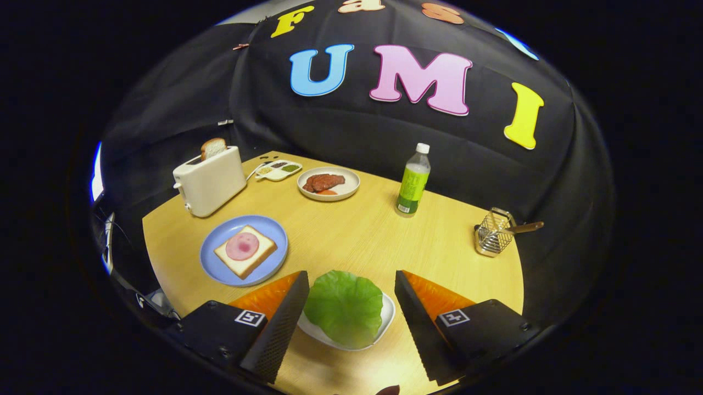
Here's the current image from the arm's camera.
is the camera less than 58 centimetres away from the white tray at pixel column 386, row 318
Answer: yes
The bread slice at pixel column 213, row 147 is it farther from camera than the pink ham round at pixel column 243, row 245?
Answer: yes
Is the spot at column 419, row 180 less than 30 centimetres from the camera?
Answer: no
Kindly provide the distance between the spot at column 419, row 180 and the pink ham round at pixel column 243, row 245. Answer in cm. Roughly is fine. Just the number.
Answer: 44
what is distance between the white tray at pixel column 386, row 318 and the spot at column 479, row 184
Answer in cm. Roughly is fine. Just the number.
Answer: 64
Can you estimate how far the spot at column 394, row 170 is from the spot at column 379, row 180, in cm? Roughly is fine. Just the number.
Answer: 10
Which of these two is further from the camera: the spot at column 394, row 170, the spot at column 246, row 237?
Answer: spot at column 394, row 170
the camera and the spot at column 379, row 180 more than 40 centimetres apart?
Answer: yes
